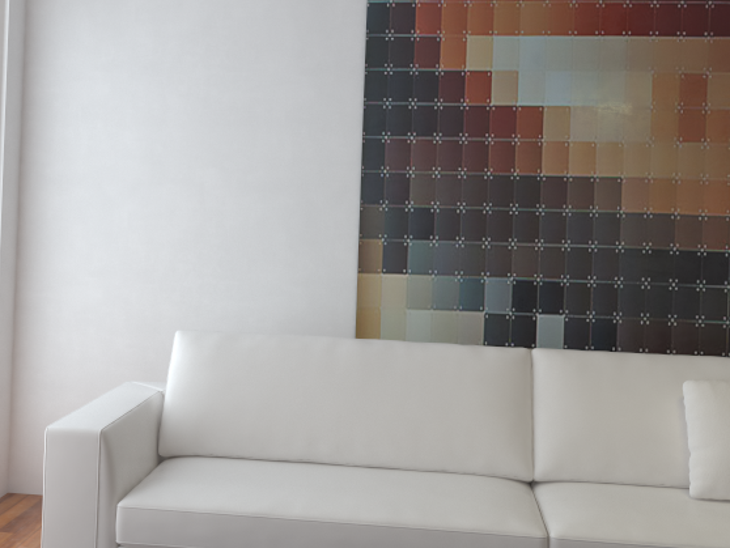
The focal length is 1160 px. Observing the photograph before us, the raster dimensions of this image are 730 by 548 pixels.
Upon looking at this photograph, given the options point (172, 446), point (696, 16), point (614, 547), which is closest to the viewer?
point (614, 547)

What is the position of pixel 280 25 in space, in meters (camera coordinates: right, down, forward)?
(-0.36, -1.06, 4.89)

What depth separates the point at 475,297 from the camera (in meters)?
4.90

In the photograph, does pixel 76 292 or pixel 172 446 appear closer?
pixel 172 446

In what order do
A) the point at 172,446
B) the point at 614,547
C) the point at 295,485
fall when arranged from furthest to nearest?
the point at 172,446 → the point at 295,485 → the point at 614,547

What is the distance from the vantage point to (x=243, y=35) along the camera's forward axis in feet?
16.1

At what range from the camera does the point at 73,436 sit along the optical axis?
140 inches

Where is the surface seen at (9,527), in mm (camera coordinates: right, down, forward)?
(-1400, 1000, 4553)

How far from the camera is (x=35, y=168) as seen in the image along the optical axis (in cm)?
499

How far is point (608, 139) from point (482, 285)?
794 mm

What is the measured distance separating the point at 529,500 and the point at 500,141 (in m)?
1.63

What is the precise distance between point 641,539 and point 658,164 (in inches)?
72.6

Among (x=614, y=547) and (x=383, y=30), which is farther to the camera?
(x=383, y=30)

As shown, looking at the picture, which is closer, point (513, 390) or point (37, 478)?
point (513, 390)

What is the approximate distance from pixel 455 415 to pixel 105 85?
2.13 meters

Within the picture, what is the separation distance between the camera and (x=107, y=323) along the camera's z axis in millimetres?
5009

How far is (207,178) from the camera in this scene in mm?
4945

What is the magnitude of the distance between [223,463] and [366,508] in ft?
2.15

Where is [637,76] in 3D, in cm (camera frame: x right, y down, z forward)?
(111, -81, 481)

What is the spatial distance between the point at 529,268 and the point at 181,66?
1.71 m

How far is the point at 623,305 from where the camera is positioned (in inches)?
192

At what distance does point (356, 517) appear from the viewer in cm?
355

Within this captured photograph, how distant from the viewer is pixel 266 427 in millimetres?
4088
